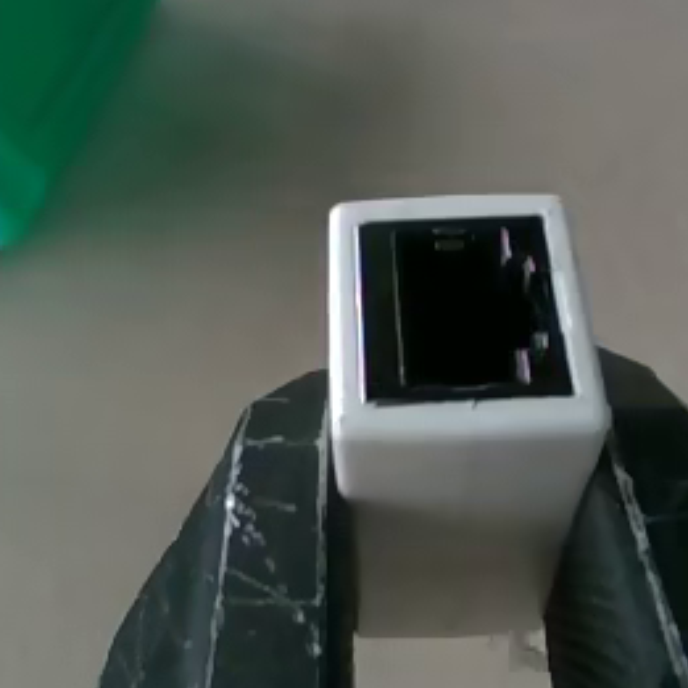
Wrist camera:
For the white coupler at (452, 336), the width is 0.02 meters.
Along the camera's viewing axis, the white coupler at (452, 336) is 0.08 meters out.
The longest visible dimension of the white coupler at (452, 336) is 0.04 meters.
